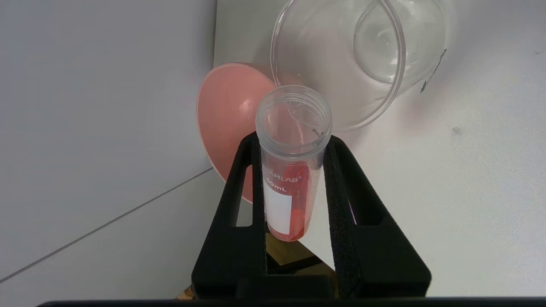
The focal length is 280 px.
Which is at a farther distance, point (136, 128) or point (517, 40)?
point (136, 128)

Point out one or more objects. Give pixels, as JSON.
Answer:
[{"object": "beaker", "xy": [341, 64]}]

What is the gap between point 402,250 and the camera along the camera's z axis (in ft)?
0.222

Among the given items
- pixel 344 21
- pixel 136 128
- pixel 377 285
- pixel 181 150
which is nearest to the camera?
pixel 377 285

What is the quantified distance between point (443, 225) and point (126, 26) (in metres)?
0.352

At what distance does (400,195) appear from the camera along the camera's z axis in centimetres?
26.6

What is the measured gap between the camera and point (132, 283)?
1.608ft

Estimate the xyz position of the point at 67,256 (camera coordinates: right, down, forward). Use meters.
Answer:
(-0.259, 0.133, 0.347)

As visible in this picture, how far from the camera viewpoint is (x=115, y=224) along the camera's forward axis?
15.26 inches

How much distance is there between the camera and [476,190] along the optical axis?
22.1 cm

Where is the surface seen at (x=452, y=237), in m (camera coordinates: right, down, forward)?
(0.166, 0.079, 0.248)

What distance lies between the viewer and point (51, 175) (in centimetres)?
28.2

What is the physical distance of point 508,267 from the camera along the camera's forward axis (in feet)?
0.744

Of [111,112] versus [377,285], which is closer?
[377,285]

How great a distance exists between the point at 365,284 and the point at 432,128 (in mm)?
204

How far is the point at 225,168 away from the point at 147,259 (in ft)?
0.951

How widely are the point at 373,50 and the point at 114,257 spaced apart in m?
0.451

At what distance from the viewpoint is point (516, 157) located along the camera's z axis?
195mm
